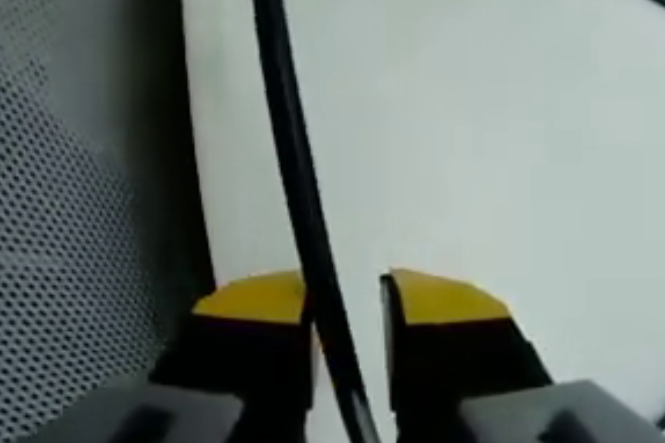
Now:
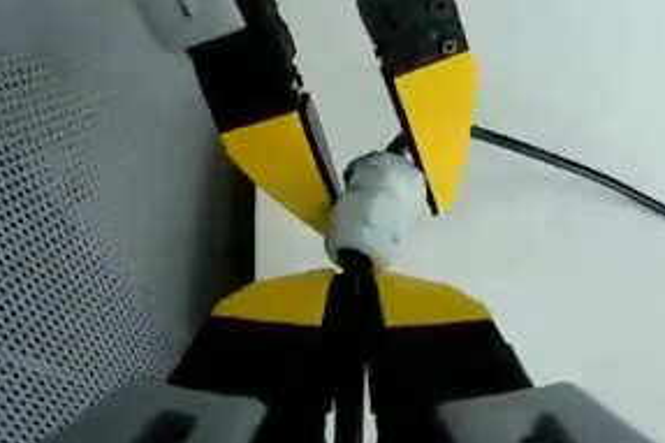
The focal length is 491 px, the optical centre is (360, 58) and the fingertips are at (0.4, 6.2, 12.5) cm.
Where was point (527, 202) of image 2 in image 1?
out of view
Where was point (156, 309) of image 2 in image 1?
[106, 167]
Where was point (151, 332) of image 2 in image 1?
[104, 193]
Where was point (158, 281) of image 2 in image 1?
[105, 135]
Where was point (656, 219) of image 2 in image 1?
out of view
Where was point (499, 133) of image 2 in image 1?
out of view
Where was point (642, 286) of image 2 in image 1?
[610, 60]
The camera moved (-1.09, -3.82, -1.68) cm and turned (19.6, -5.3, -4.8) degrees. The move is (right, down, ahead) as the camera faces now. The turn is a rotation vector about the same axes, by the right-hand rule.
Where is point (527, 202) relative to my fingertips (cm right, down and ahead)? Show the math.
Same point in image 1: out of view, so can't triangulate
Depth ≈ 25.3 cm
Right of the camera ≈ 9.2 cm
Down from the camera ≈ 8.0 cm
Offset = (right, down, depth) - fingertips = (9.2, 8.0, 25.3) - (0.4, 6.2, 12.5) = (8.8, 1.8, 12.8) cm
If I closed now, would that point be between the fingertips? no
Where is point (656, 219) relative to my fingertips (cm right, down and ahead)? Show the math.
Same point in image 1: out of view, so can't triangulate
Depth ≈ 24.9 cm
Right of the camera ≈ 18.1 cm
Down from the camera ≈ 9.8 cm
Offset = (right, down, depth) - fingertips = (18.1, 9.8, 24.9) - (0.4, 6.2, 12.5) = (17.7, 3.6, 12.4) cm
If I closed now, would that point be between the fingertips? no
